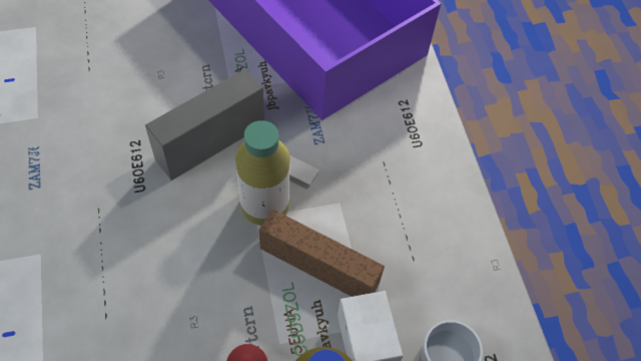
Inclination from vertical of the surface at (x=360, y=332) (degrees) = 90
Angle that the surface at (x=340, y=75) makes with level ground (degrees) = 90
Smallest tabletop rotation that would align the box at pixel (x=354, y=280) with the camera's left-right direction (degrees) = 29
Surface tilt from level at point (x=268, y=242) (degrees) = 90
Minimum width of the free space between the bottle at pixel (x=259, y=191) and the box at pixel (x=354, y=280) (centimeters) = 0.5
